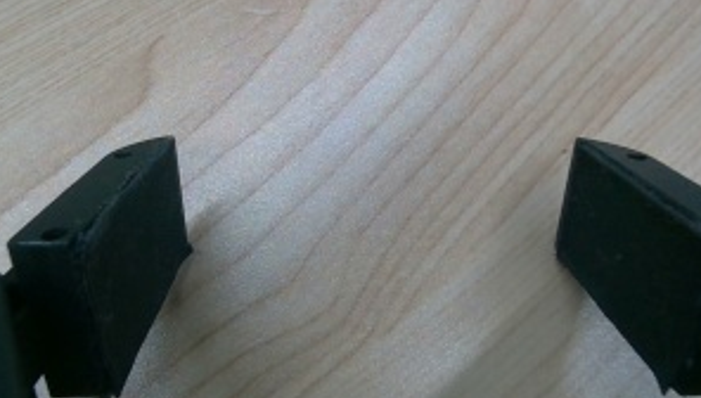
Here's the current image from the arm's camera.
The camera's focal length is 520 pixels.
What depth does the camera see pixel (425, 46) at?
Maybe 12.4 centimetres.
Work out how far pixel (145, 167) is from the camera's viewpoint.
Roughly 7.7 centimetres.
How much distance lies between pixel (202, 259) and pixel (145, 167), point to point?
~2.9 centimetres
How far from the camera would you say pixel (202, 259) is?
Looks like 10.1 centimetres.
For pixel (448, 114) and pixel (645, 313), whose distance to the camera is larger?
Pixel (448, 114) is the farther one.
